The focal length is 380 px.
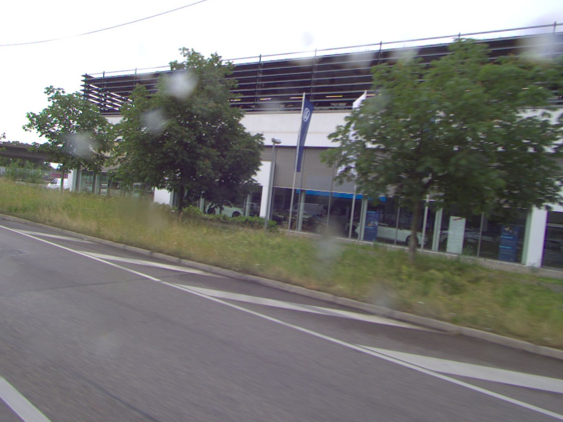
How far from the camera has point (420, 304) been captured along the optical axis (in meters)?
7.17

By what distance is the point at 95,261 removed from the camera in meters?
7.69

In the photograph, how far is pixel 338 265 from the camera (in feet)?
31.1

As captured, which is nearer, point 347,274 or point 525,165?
point 347,274

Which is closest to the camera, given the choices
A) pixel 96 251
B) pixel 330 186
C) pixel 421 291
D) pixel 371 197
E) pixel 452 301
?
pixel 452 301

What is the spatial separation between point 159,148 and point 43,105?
1165 cm

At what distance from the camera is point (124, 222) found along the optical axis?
12495 mm

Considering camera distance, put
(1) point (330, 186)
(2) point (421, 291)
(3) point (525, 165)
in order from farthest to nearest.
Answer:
(1) point (330, 186) > (3) point (525, 165) > (2) point (421, 291)

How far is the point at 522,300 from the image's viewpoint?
23.6 feet

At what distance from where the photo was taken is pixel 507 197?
35.1ft

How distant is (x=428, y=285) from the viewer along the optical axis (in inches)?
337

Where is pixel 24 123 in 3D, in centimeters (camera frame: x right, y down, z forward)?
(-1471, -482, 2095)

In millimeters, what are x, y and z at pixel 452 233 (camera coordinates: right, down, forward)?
(10503, 1377, 24265)

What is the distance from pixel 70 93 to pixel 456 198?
21.3 meters

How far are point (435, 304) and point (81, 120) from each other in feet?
69.6

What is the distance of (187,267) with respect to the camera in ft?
28.5

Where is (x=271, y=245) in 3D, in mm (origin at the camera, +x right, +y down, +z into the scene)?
(-326, 999, 11276)

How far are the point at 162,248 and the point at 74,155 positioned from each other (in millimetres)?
14190

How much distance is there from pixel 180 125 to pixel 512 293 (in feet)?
36.7

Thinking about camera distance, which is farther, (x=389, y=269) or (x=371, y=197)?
(x=371, y=197)

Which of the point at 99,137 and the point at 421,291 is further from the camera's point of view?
the point at 99,137

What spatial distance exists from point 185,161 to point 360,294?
946 cm

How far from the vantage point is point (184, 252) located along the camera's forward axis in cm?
963
